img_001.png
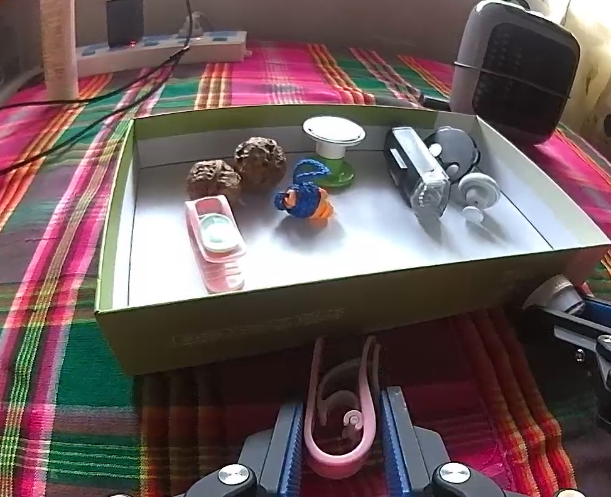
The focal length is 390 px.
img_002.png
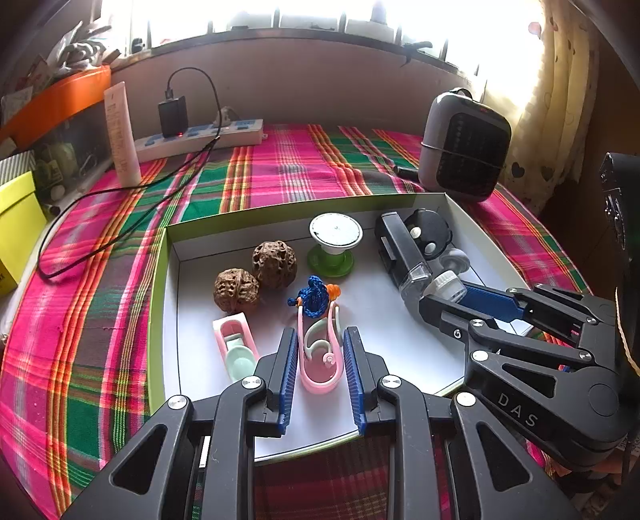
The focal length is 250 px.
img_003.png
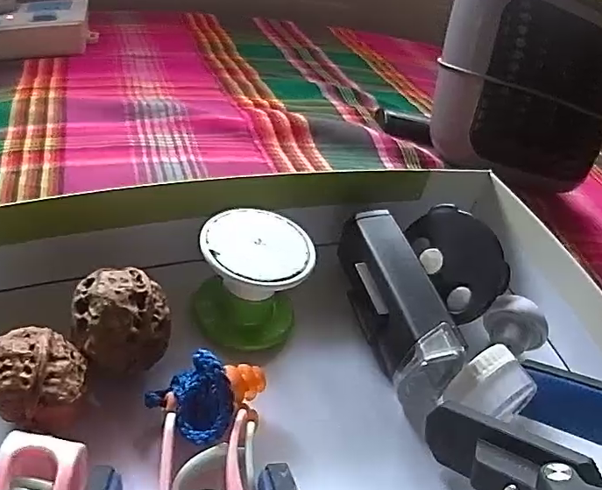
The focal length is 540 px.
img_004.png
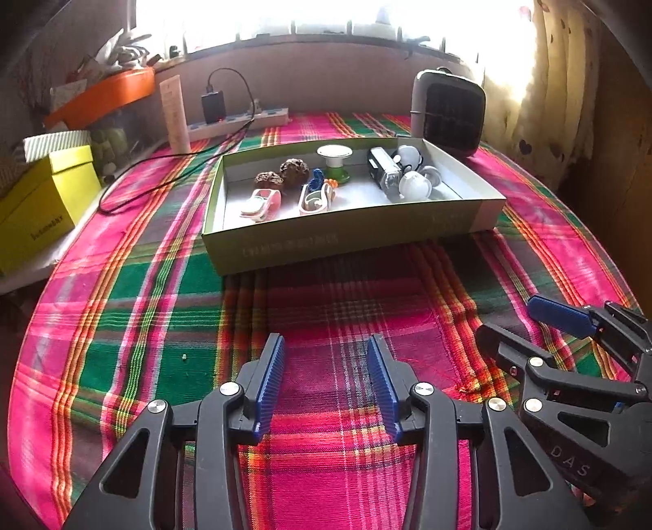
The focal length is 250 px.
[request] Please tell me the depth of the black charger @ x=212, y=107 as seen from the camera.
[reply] about 38.4 cm
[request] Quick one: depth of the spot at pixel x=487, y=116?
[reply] about 53.3 cm
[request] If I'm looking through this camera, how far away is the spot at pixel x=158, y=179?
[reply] about 28.2 cm
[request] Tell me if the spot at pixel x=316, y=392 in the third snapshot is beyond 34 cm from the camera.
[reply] no
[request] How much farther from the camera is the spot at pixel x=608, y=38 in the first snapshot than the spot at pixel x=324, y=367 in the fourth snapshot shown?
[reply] 38.4 cm
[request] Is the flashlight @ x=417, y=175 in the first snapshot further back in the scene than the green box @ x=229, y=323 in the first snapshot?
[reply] yes
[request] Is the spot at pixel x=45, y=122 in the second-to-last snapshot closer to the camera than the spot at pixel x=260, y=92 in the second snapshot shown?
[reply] yes
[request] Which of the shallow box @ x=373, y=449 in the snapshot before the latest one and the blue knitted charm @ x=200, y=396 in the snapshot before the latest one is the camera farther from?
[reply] the shallow box
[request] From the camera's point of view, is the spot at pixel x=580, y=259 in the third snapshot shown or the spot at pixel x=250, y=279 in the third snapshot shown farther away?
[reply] the spot at pixel x=580, y=259 in the third snapshot shown
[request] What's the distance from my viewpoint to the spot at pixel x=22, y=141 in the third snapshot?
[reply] about 23.7 cm
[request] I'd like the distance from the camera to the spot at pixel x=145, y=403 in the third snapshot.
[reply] about 13.2 cm
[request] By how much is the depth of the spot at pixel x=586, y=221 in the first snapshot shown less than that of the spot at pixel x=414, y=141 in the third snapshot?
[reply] 14.7 cm
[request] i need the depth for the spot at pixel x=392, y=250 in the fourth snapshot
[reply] about 17.7 cm
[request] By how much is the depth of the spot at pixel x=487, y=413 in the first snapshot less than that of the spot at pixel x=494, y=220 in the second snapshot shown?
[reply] 13.6 cm
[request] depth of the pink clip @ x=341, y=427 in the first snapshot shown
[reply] about 10.9 cm
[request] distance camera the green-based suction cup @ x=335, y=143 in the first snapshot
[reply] about 20.0 cm
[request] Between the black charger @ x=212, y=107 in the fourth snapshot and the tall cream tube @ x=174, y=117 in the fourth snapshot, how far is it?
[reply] about 12.6 cm
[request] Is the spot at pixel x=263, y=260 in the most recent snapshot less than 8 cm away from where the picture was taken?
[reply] no
